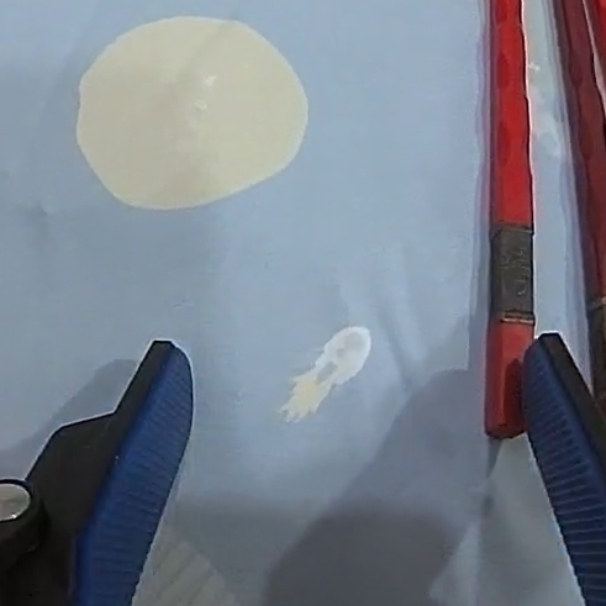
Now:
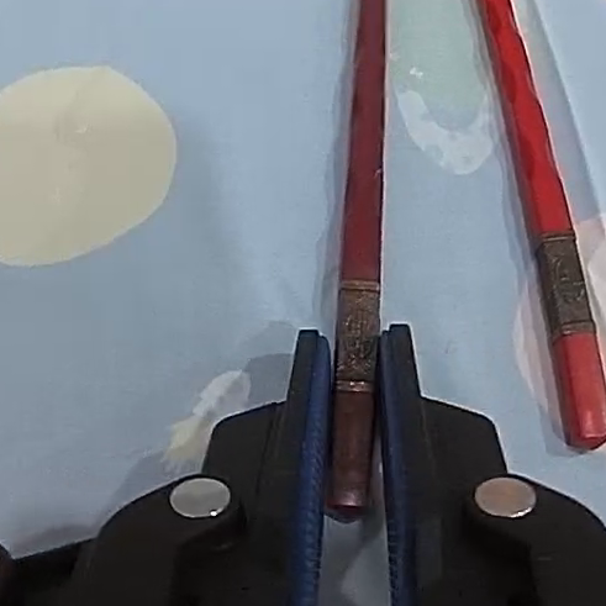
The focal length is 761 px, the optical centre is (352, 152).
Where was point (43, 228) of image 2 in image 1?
[170, 174]
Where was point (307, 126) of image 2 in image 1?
[434, 103]
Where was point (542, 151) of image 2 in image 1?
out of view
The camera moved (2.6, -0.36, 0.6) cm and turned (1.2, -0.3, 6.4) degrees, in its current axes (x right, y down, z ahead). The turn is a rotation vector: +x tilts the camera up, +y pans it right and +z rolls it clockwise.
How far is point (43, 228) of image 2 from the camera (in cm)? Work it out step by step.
Same point in image 1: (170, 174)
Lens distortion: too large to triangulate
Estimated depth ≈ 13.7 cm
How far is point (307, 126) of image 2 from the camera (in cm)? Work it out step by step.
Same point in image 1: (434, 103)
Lens distortion: small
With the camera's turn undone = (434, 103) rotated by (-1.2, 0.3, -6.4) degrees = (433, 110)
Disparity in x = 433 − 307 = 126 px
Pixels from centre = 433 − 352 = 81 px
Depth = (focal length × move right − pixels from centre × move ahead) / disparity = (761 × 2.6 − 81 × 0.6) / 126 = (1978.6 − 48.6) / 126 = 1930 / 126 = 15.3 cm
